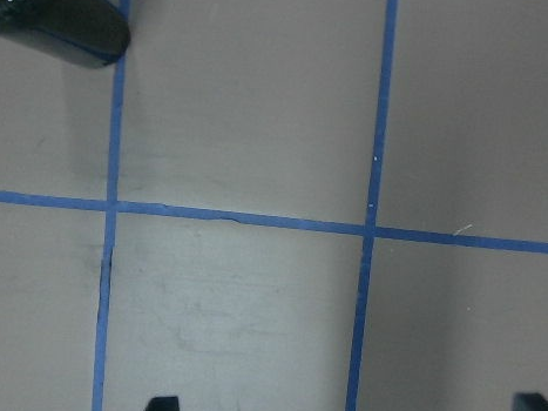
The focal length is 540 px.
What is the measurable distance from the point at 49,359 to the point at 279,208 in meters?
0.264

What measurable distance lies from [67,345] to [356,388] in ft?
0.908

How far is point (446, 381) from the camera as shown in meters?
0.501

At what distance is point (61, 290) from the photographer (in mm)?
523

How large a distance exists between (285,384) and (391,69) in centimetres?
30.8

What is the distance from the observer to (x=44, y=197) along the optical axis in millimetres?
518

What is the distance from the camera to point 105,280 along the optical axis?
0.519m

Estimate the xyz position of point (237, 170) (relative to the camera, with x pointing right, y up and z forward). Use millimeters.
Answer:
(-33, 32, 503)

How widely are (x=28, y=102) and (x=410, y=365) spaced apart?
43.0cm

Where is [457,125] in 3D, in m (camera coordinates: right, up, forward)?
(0.166, 0.073, 0.485)

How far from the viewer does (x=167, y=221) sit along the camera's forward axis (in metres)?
0.511

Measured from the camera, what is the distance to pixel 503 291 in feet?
1.612

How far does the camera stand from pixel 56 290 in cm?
52.3

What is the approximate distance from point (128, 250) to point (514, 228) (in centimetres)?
35.8

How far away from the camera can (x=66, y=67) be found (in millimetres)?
509

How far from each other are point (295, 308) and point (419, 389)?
140mm

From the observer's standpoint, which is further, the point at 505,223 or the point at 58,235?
the point at 58,235

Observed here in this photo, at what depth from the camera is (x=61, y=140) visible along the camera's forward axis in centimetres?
51.3

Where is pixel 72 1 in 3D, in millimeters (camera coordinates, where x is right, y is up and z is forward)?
(-140, 142, 386)
